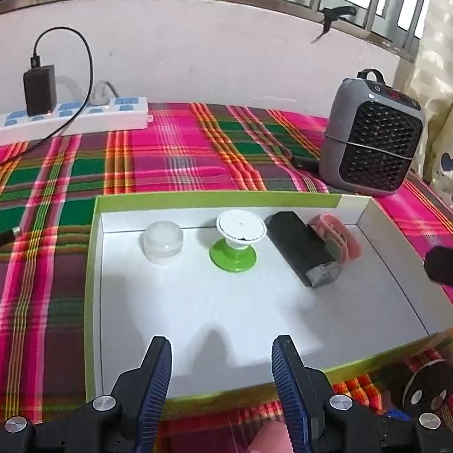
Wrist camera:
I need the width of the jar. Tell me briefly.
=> Best guess: 0.031 metres.
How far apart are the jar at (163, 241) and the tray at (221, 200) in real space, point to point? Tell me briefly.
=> Approximately 0.056 metres.
